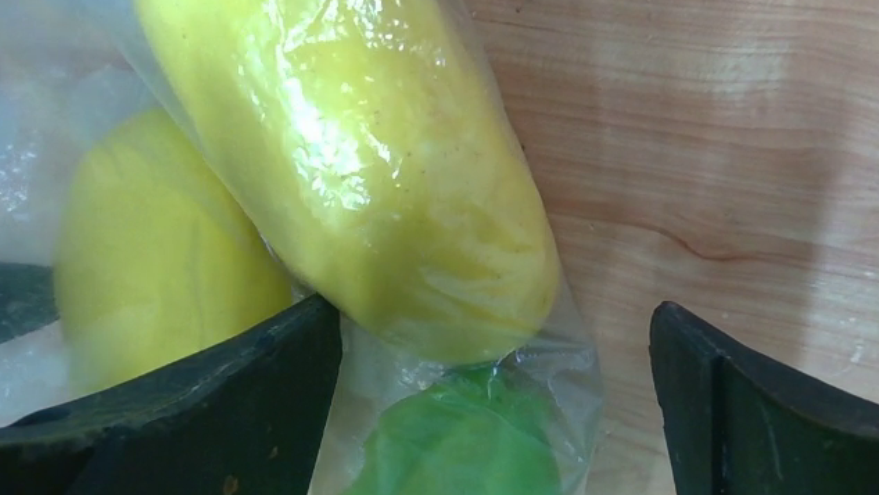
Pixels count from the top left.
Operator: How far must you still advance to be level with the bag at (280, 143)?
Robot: 6 mm ahead.
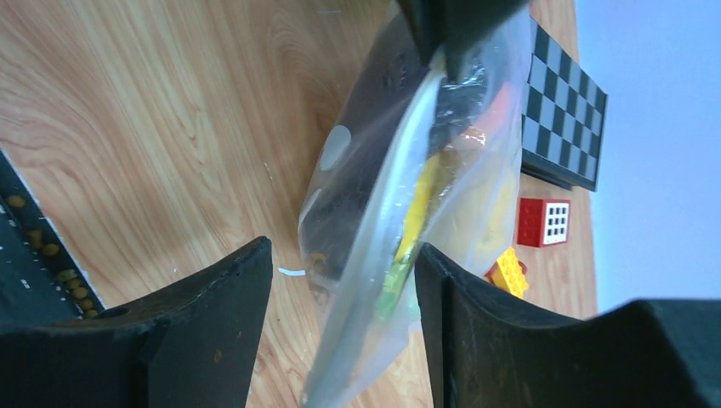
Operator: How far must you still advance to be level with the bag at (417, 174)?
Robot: 14 mm ahead.
